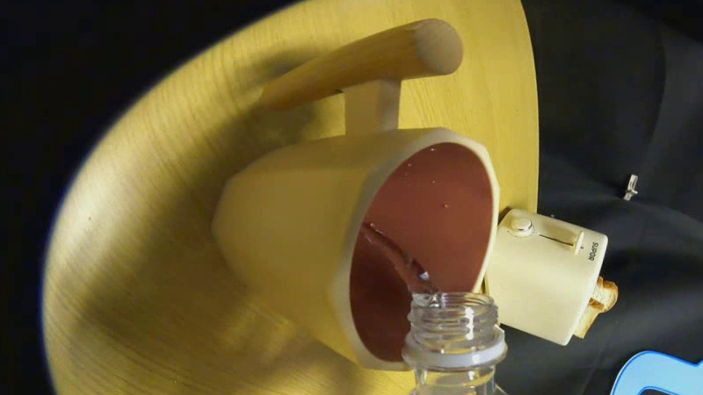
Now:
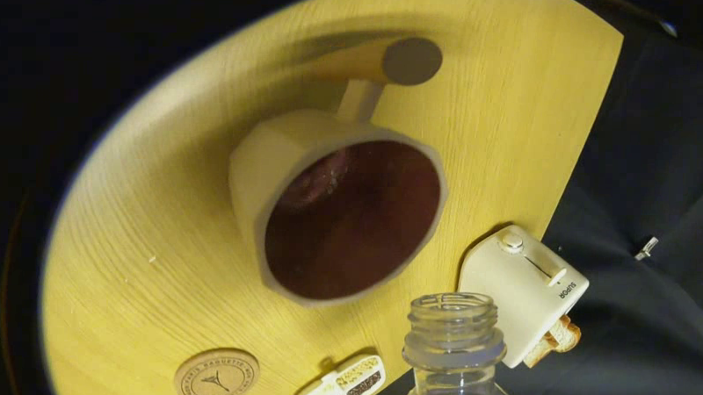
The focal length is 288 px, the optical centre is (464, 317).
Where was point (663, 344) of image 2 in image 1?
[687, 271]
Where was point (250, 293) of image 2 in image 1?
[301, 369]
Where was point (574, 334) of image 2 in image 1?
[611, 290]
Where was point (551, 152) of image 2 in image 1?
[514, 126]
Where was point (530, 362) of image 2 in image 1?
[581, 333]
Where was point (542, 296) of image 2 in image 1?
[573, 265]
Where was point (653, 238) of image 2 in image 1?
[632, 176]
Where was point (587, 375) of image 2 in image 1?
[632, 325]
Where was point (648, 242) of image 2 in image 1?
[629, 181]
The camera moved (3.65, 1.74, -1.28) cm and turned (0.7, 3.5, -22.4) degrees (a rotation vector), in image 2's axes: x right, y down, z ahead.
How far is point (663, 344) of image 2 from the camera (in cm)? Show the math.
In image 1: (687, 271)
Lens distortion: too large to triangulate
Estimated depth ~ 76.1 cm
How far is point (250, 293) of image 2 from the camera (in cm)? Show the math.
In image 1: (301, 369)
Lens distortion: too large to triangulate
Estimated depth ~ 18.7 cm
